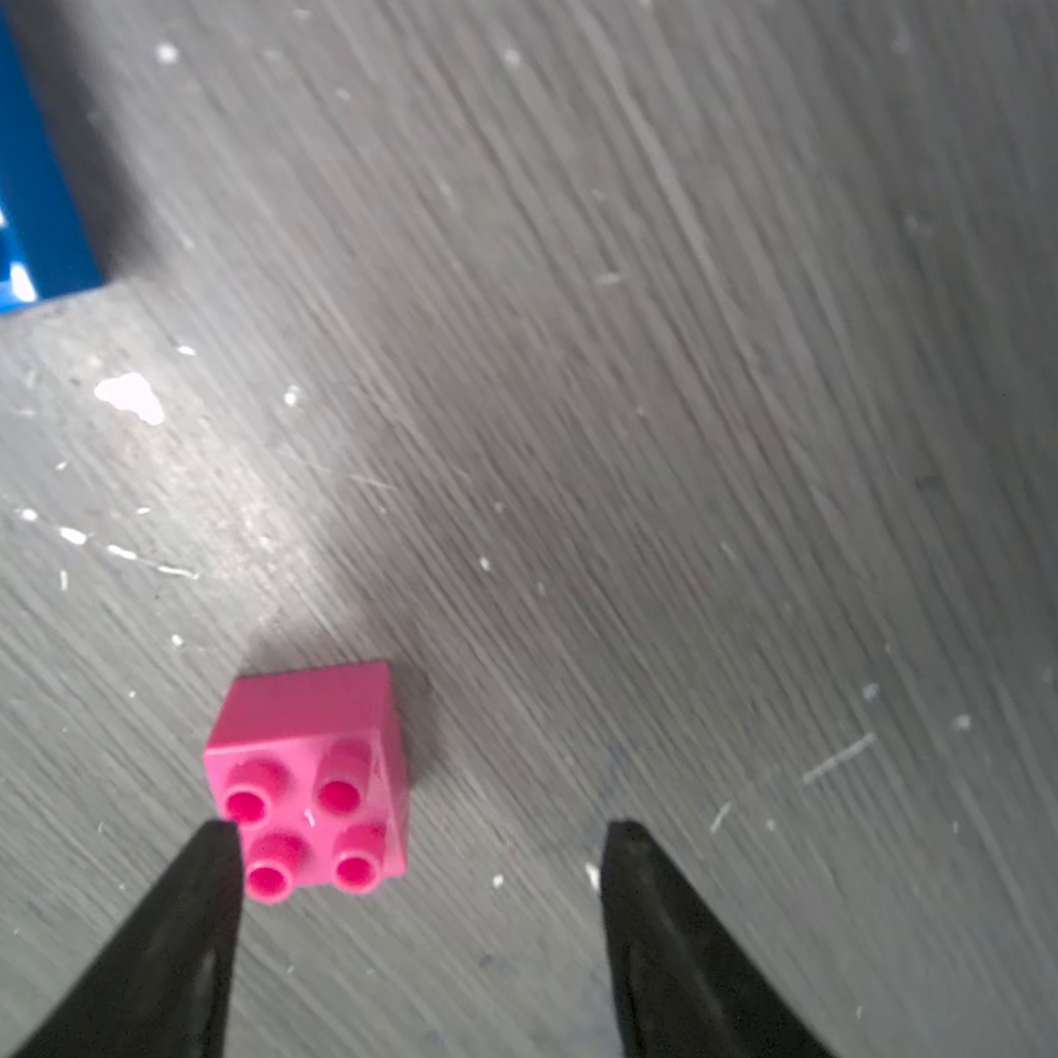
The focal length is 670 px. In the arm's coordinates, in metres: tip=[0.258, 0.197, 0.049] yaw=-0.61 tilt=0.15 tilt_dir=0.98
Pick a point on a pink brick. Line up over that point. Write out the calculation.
Pink brick: pixel (309, 778)
Spot straight below the gripper: (448, 681)
Gap right in the image: about -0.024 m
Gap up in the image: about -0.003 m
Image right, in the arm's axes = (cos(yaw), sin(yaw)) = (cos(-0.61), sin(-0.61)) = (0.820, -0.573)
Image up, in the arm's axes = (-sin(yaw), cos(yaw)) = (0.573, 0.820)
Move = gap right * image right + gap up * image up = -0.024 * (0.820, -0.573) + (-0.003) * (0.573, 0.820) = (-0.021, 0.011) m
Target = tip + move = (0.258, 0.197) + (-0.021, 0.011) = (0.237, 0.208) m
Length of the move = sqrt((-0.021)^2 + 0.011^2) = 0.024 m
Lined up already (within 0.02 m)? 0.024 >= 0.02, so no
